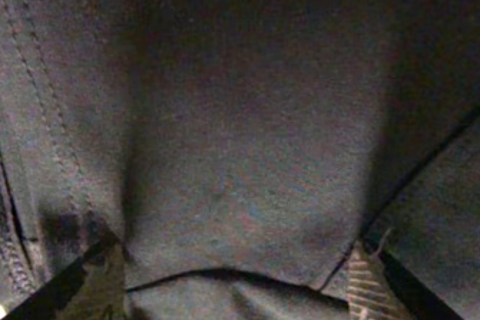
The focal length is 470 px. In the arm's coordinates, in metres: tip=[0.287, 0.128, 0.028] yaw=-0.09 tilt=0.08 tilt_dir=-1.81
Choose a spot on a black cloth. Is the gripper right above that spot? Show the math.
Black cloth: at (257, 63)
Going straight down, the gripper lands at: (238, 237)
Error right in the picture ≈ 0.003 m
Error up in the picture ≈ 0.041 m
Picture right, in the arm's axes = (cos(yaw), sin(yaw)) = (cos(-0.09), sin(-0.09)) = (0.996, -0.090)
Picture up, in the arm's axes = (-sin(yaw), cos(yaw)) = (0.090, 0.996)
Move = error right × picture right + error up × picture up = 0.003 × (0.996, -0.090) + 0.041 × (0.090, 0.996) = (0.007, 0.041) m
Target = tip + move = (0.287, 0.128) + (0.007, 0.041) = (0.294, 0.169) m
Distance to move = √(0.007² + 0.041²) = 0.042 m
Lined up (within 0.02 m)? 0.042 ≥ 0.02, so no
